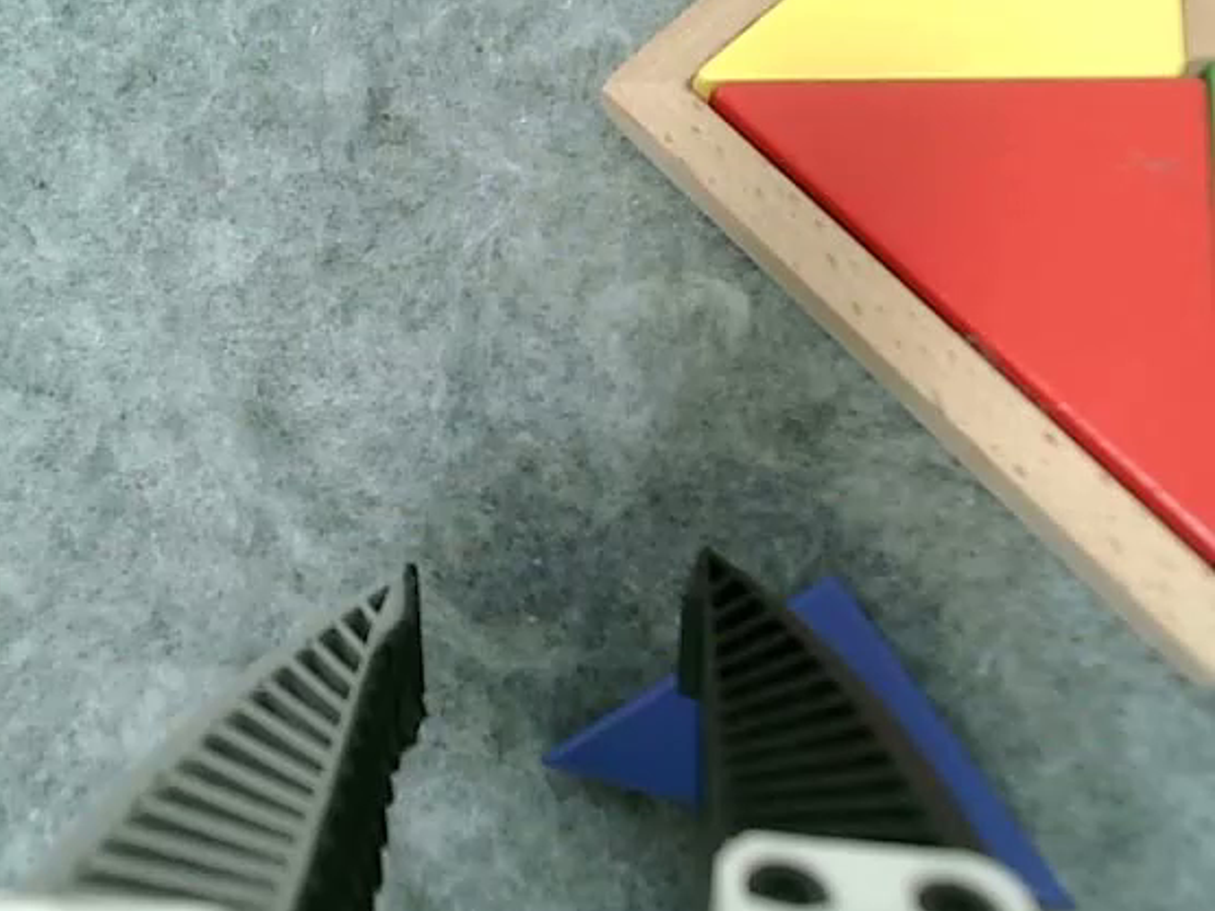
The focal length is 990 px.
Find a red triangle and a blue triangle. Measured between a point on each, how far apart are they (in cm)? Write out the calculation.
Red triangle: pixel (1036, 206), depth ≈ 13.1 cm
Blue triangle: pixel (643, 748), depth ≈ 13.4 cm
Offset in the image plane ≈ 8.9 cm
Depth offset = 13.4 - 13.1 = 0.3 cm
Total distance = sqrt(offset in the image plane^2 + depth offset^2) = sqrt(8.9^2 + 0.3^2) = 8.9 cm
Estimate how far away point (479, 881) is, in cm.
13.9
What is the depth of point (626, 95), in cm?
14.8
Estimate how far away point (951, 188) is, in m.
0.133
